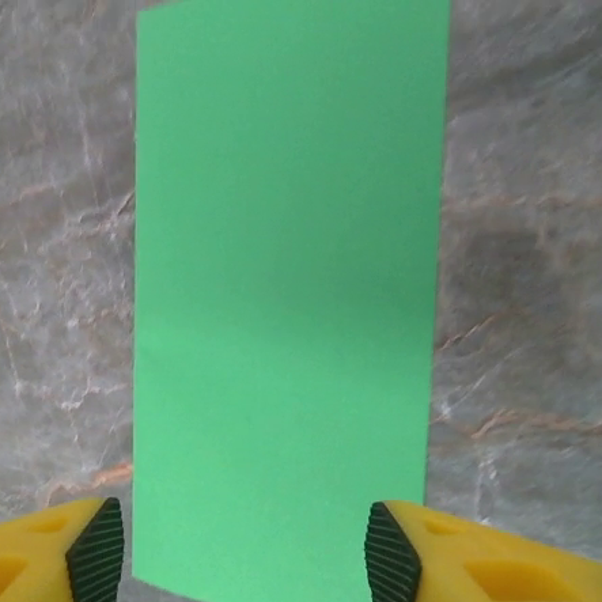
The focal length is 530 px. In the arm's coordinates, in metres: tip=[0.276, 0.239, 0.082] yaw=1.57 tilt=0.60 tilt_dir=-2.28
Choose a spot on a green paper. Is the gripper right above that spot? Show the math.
Green paper: pixel (290, 114)
Going straight down, the gripper lands at: (352, 427)
Offset right in the picture ~ -0.019 m
Offset up in the picture ~ 0.090 m
Picture right, in the arm's axes = (cos(yaw), sin(yaw)) = (cos(1.57), sin(1.57)) = (0.001, 1.000)
Picture up, in the arm's axes = (-sin(yaw), cos(yaw)) = (-1.000, 0.001)
Move = offset right * picture right + offset up * picture up = -0.019 * (0.001, 1.000) + 0.090 * (-1.000, 0.001) = (-0.090, -0.019) m
Target = tip + move = (0.276, 0.239) + (-0.090, -0.019) = (0.186, 0.220) m
Distance to move = sqrt((-0.090)**2 + (-0.019)**2) = 0.092 m
Lined up (within 0.02 m)? 0.092 >= 0.02, so no
